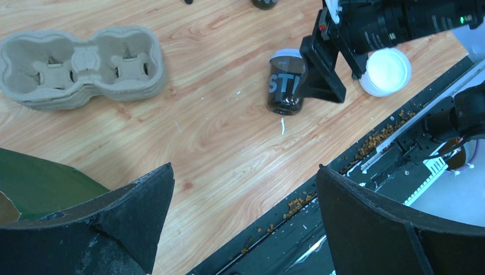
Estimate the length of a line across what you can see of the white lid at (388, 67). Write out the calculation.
True span ≈ 10.1 cm
Edges: (378, 96), (396, 50)
Span in the image = √((396 − 378)² + (96 − 50)²) = 49 px
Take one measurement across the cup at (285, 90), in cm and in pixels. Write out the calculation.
True span ≈ 11.4 cm
Edges: (285, 114), (287, 49)
Span in the image = √((287 − 285)² + (114 − 49)²) = 65 px
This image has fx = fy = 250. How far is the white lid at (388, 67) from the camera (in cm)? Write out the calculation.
Depth = focal length × true span ÷ span in the image = 250 × 10.1 ÷ 49 = 51.5 cm
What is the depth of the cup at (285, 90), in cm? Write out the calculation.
Depth = focal length × true span ÷ span in the image = 250 × 11.4 ÷ 65 = 43.8 cm
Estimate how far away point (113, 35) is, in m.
0.37
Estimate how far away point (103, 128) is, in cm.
41.6
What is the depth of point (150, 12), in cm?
48.2
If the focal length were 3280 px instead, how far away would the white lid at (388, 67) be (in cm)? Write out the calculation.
Depth = focal length × true span ÷ span in the image = 3280 × 10.1 ÷ 49 = 676.1 cm
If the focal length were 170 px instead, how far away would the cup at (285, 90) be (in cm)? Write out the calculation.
Depth = focal length × true span ÷ span in the image = 170 × 11.4 ÷ 65 = 29.8 cm
